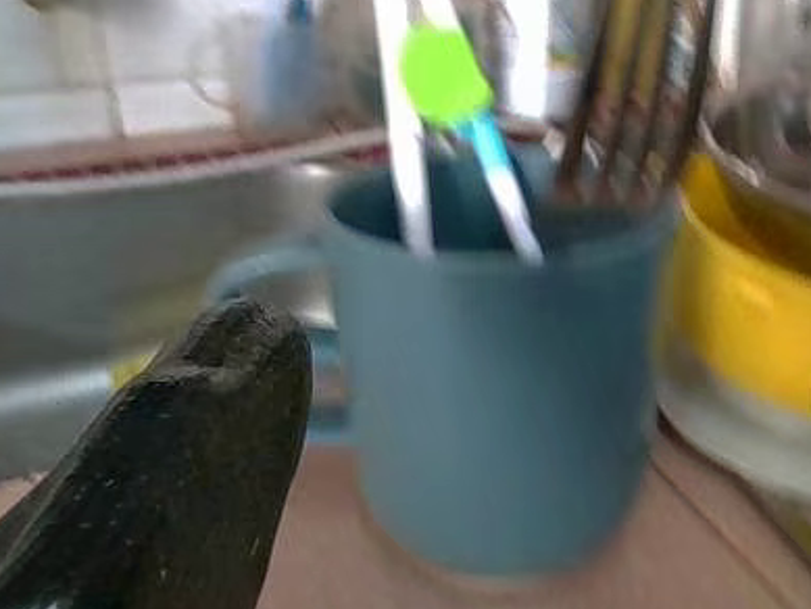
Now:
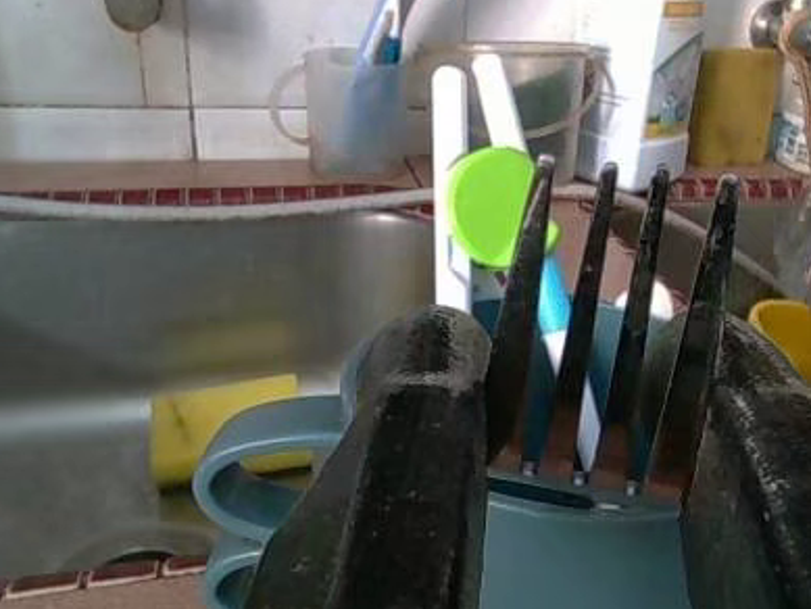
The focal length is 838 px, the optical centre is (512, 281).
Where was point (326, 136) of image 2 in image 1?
[247, 97]
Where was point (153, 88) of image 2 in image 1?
[71, 69]
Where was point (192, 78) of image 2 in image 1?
[109, 55]
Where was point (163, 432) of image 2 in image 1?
hidden
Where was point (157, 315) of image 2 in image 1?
[104, 286]
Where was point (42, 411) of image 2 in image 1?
[2, 392]
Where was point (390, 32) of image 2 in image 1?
out of view
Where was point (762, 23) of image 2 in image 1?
out of view
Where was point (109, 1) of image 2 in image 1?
out of view
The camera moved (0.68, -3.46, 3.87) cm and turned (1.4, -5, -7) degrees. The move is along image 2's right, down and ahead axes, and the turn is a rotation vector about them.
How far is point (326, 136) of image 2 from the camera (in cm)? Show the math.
Same point in image 1: (247, 97)
Lens distortion: small
Corrected for the turn = (247, 97) rotated by (-1.4, 5, 7) degrees = (349, 96)
Disparity in y = 96 - 136 = -40 px
Pixels from centre = 96 - 281 = -185 px
Depth = (focal length · move down - pixels from centre · move ahead) / disparity = (838 · (-3.46) - (-185) · 3.87) / (-40) = (-2899.48 - (-715.95)) / (-40) = -2183.53 / (-40) = 54.6 cm
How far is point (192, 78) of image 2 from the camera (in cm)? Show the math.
Same point in image 1: (109, 55)
Lens distortion: small
Corrected for the turn = (109, 55) rotated by (-1.4, 5, 7) degrees = (225, 43)
Disparity in y = 43 - 78 = -35 px
Pixels from centre = 43 - 281 = -238 px
Depth = (focal length · move down - pixels from centre · move ahead) / disparity = (838 · (-3.46) - (-238) · 3.87) / (-35) = (-2899.48 - (-921.06)) / (-35) = -1978.42 / (-35) = 56.5 cm
